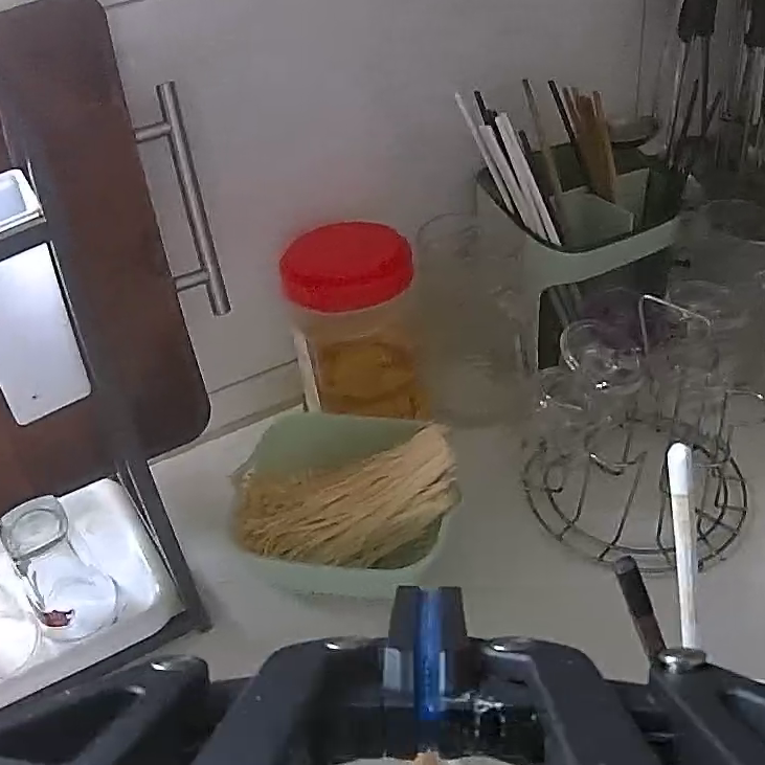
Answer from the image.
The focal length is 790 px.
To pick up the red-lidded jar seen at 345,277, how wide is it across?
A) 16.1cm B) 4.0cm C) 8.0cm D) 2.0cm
C)
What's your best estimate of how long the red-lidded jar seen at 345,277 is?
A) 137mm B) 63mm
A)
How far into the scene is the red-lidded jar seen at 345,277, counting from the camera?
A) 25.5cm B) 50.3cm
B)
